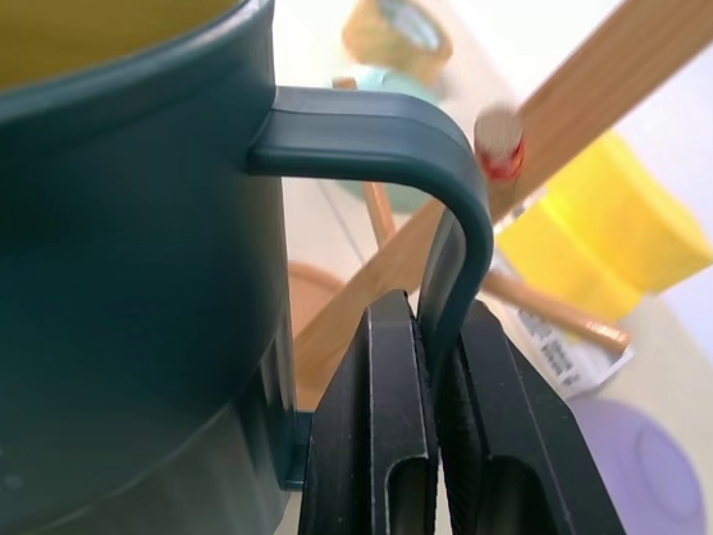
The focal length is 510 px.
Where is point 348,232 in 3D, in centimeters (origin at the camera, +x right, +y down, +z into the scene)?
(-0.5, -2.5, 35.9)

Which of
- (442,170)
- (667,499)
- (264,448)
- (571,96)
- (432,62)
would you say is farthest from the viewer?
(432,62)

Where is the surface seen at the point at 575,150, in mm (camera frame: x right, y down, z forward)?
(57, -31, 132)

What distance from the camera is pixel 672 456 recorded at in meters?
0.313

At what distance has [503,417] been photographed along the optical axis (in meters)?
0.062

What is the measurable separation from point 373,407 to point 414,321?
2.1 cm

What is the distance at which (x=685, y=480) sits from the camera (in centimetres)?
30.6

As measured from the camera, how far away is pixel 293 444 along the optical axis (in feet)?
0.376

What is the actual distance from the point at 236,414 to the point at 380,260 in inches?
4.24

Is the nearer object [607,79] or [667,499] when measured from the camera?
[607,79]

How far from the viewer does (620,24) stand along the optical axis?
11.8cm

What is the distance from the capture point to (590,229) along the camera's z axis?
0.335 metres

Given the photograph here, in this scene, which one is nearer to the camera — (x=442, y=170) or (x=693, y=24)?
(x=442, y=170)

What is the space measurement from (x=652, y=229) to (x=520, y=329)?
11.9 centimetres

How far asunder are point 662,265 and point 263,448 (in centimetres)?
32.7

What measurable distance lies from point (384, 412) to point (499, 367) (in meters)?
0.018

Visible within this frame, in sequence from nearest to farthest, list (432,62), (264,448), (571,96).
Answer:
(264,448), (571,96), (432,62)

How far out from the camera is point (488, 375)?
67mm

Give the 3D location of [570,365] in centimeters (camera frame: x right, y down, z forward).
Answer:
(15.6, 7.2, 36.5)

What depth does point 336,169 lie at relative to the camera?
0.199 feet

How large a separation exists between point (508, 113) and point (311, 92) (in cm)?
8.1

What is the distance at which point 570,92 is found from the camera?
127 mm
